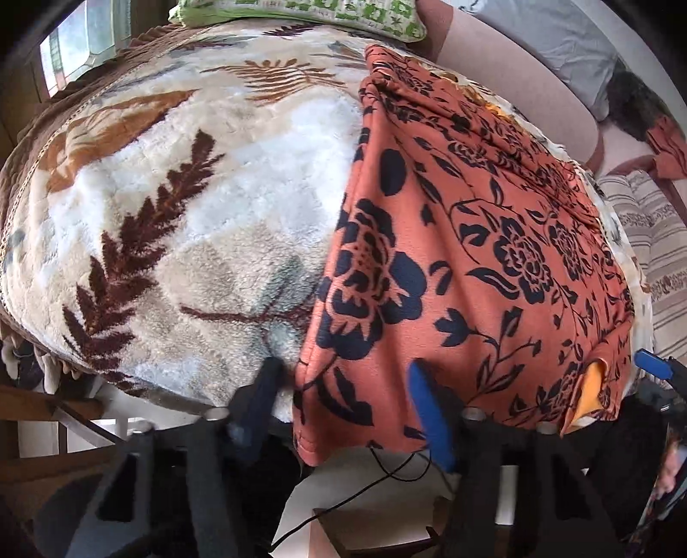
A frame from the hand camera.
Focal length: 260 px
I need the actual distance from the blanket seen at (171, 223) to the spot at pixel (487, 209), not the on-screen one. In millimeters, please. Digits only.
198
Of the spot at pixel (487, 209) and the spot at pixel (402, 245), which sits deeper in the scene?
spot at pixel (487, 209)
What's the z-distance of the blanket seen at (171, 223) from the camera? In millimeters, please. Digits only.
107
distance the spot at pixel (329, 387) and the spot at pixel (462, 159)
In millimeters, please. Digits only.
198
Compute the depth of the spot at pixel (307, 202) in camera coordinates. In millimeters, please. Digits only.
122
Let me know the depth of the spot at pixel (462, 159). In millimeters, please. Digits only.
180
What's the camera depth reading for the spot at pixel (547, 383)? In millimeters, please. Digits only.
138
